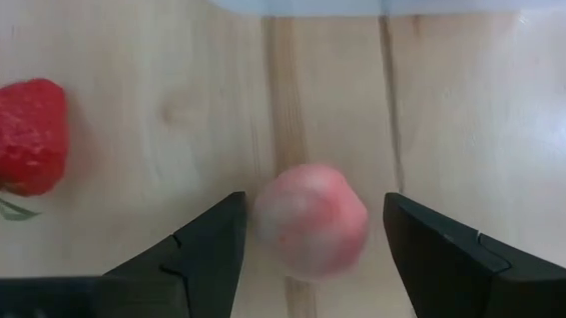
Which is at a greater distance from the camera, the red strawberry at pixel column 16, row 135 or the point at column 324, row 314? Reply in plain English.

The point at column 324, row 314, I'd say.

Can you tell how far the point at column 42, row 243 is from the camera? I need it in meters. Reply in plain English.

Roughly 0.106 m from the viewpoint.

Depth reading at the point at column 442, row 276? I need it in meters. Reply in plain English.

It's about 0.075 m away.

